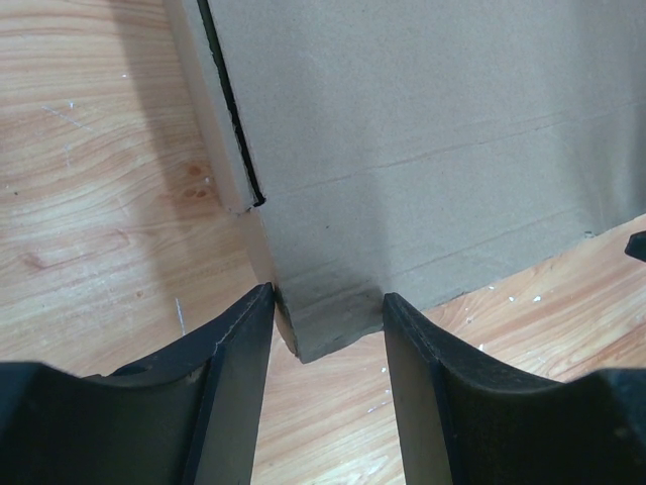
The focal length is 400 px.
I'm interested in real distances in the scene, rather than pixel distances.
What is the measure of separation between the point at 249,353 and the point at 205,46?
0.329 ft

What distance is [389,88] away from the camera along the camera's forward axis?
15.5 centimetres

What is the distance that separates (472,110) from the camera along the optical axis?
171mm

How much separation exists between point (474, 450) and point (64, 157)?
0.187 metres

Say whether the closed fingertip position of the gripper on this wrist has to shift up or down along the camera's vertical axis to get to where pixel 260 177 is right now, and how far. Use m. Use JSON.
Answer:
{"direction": "up", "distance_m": 0.043}

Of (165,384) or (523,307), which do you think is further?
(523,307)

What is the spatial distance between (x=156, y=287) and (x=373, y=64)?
13.9 centimetres

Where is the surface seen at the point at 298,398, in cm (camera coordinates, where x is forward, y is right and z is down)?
(22.1, -1.7, 8.6)

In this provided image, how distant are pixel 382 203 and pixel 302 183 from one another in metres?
0.033

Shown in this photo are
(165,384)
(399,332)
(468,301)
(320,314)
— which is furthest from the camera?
(468,301)

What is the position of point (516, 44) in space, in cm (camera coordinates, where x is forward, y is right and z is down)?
(17.9, 8.6, -9.2)

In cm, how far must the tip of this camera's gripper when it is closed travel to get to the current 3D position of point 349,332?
1.7

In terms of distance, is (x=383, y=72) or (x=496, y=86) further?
(x=496, y=86)

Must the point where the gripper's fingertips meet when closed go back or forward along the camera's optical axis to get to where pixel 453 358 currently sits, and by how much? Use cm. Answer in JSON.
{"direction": "back", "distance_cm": 6.6}

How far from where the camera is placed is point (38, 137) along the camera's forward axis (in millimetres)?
163

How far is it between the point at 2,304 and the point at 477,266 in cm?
20.4

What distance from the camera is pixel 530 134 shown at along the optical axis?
18.4 cm

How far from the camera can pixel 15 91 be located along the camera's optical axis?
0.522 ft

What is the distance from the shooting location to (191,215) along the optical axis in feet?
0.623

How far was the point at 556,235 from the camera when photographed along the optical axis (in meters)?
0.191

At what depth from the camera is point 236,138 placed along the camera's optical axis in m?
0.134

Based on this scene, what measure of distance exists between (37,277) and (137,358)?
2.20 inches

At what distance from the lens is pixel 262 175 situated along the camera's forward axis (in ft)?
0.453

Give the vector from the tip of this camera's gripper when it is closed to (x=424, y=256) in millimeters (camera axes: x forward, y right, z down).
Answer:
(13, 40, -14)

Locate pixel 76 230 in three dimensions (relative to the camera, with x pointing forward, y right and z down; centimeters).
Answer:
(17.2, -11.1, -0.7)

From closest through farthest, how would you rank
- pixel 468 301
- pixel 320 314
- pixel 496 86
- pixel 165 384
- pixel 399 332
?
pixel 165 384 < pixel 399 332 < pixel 320 314 < pixel 496 86 < pixel 468 301

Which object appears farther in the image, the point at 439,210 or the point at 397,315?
the point at 439,210
